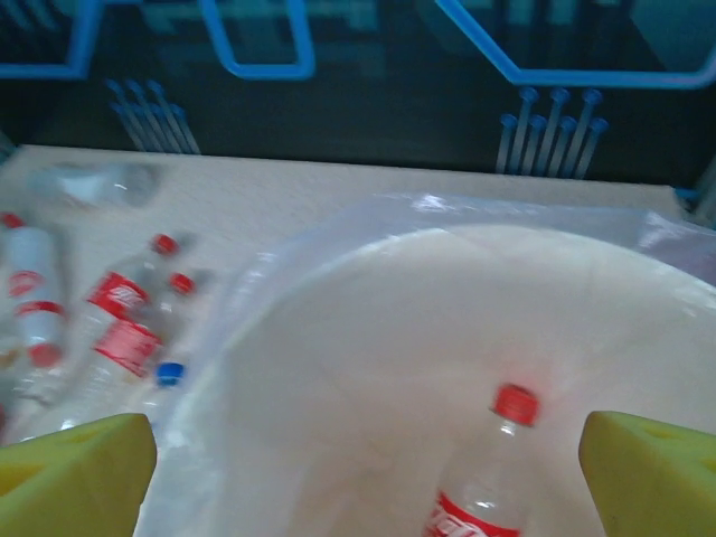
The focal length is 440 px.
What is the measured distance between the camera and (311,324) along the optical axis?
8.68 inches

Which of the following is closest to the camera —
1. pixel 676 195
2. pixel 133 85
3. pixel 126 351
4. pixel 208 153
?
pixel 126 351

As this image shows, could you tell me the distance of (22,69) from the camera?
0.69 metres

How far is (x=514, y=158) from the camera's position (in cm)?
62.0

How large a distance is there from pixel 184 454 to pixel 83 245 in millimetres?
602

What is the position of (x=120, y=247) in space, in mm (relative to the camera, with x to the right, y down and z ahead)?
(-352, -37, 640)

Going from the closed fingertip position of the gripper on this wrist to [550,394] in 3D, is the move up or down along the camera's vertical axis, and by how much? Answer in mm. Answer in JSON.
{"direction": "down", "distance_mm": 44}

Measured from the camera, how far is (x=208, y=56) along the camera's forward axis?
59.5cm

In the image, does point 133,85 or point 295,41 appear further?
point 133,85

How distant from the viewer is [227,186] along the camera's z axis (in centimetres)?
69.2

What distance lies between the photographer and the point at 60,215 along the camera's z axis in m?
0.69

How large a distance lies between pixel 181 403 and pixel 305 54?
0.51 metres

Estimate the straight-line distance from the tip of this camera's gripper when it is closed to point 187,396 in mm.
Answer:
114

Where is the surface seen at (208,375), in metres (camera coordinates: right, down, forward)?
(-0.063, 0.042, 0.181)

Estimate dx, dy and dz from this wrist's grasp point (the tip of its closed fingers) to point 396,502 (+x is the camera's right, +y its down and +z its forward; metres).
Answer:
(0.030, 0.162, 0.280)

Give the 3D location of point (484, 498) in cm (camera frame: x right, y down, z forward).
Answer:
(8.4, 15.1, 29.1)

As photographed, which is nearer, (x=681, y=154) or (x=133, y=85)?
(x=681, y=154)

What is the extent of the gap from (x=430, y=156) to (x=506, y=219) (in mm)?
461

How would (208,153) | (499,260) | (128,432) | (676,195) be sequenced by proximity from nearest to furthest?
1. (128,432)
2. (499,260)
3. (676,195)
4. (208,153)

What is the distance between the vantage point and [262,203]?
66.0cm

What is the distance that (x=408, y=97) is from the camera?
1.906 feet

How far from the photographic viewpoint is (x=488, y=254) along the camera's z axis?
0.22 m

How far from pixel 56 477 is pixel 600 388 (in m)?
0.26

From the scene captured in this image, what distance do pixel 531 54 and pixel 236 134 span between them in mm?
443

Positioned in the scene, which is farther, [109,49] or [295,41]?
[109,49]

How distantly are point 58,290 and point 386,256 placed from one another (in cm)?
55.8

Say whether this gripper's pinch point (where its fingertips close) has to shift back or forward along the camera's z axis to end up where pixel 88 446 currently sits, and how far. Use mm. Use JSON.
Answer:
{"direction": "back", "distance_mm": 19}
